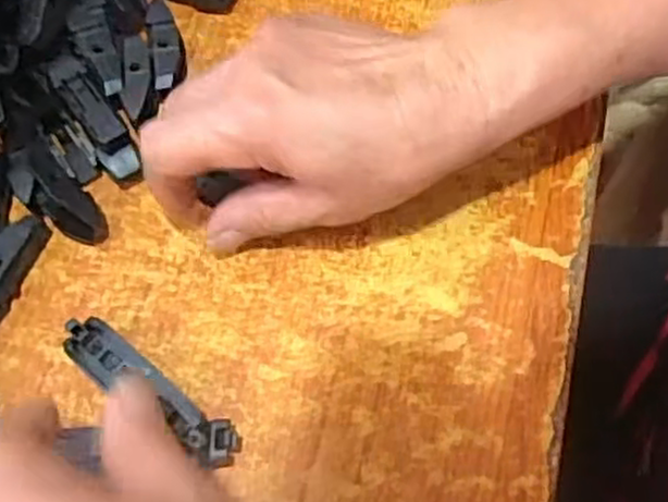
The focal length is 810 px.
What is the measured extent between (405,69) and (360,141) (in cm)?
3.3

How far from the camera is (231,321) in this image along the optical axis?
1.102 feet

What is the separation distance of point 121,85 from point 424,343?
181mm

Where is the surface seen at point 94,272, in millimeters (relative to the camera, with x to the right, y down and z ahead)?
(-101, 9, 350)

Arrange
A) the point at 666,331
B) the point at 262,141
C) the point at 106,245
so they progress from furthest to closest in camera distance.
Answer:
the point at 666,331 > the point at 106,245 > the point at 262,141

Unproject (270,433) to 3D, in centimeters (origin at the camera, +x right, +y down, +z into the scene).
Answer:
(-2.4, 7.0, 31.6)

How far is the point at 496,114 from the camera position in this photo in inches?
11.38

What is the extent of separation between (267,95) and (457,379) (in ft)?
0.435

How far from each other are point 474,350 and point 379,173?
0.281ft

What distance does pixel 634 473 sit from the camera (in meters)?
0.375

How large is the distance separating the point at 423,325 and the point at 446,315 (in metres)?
0.010

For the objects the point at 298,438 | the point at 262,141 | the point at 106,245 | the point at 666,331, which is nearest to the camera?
the point at 262,141

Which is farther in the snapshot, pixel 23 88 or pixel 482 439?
pixel 23 88

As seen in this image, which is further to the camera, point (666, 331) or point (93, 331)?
point (666, 331)

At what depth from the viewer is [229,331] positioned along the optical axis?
1.098 ft

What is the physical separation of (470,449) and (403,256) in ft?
0.274

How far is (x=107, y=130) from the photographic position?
347 millimetres

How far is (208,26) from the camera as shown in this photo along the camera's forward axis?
0.400m

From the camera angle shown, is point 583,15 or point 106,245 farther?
point 106,245

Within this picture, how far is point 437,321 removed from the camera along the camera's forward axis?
0.330 meters

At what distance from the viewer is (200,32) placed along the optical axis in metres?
0.399

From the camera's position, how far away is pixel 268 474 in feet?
1.015

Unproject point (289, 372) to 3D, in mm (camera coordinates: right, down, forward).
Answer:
(-17, 48, 325)
